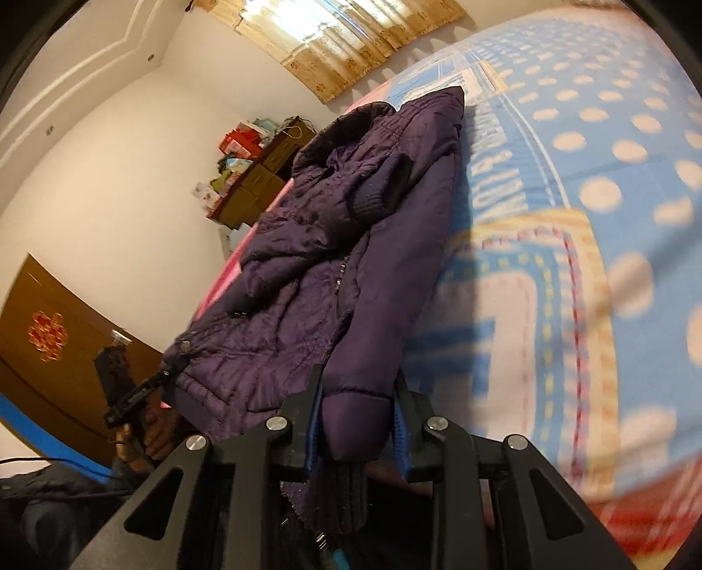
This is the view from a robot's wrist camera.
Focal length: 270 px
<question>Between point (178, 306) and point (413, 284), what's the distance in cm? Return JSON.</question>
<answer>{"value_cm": 195.0}</answer>
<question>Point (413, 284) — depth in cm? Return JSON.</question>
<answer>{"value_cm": 12.9}</answer>
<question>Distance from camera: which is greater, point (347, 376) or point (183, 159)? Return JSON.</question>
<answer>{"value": "point (183, 159)"}</answer>
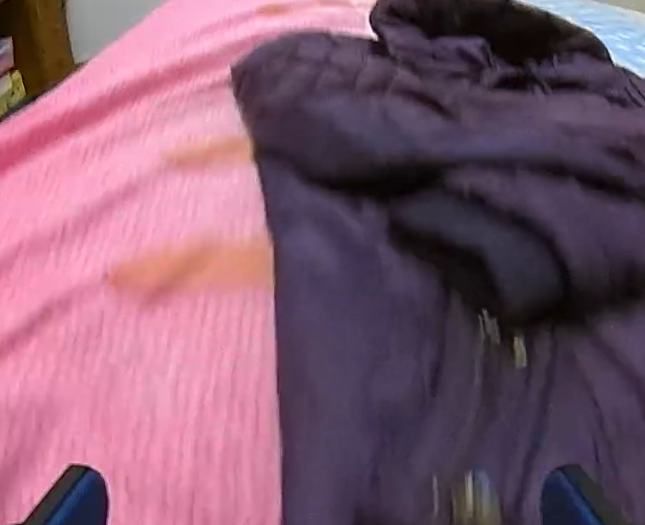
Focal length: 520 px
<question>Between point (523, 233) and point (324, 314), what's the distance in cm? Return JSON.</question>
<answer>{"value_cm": 9.2}</answer>
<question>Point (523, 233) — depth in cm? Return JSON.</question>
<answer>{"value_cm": 21.2}</answer>
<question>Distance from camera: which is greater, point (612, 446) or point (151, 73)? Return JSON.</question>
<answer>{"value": "point (151, 73)"}</answer>
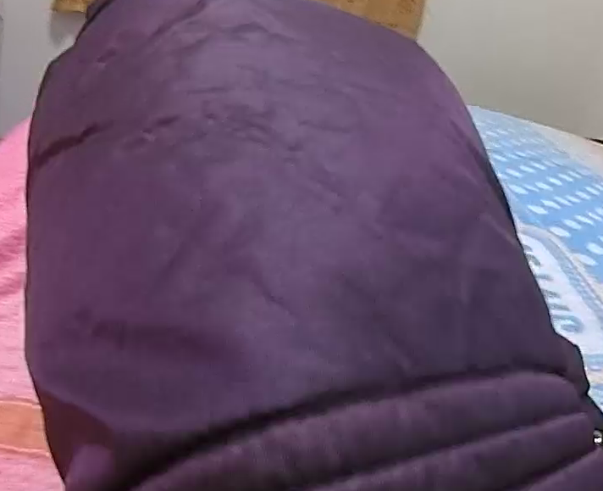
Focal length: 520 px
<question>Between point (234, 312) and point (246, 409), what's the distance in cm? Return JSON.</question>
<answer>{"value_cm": 1.4}</answer>
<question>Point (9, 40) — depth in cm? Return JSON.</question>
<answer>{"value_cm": 177.1}</answer>
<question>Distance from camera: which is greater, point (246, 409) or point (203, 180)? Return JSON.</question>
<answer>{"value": "point (203, 180)"}</answer>
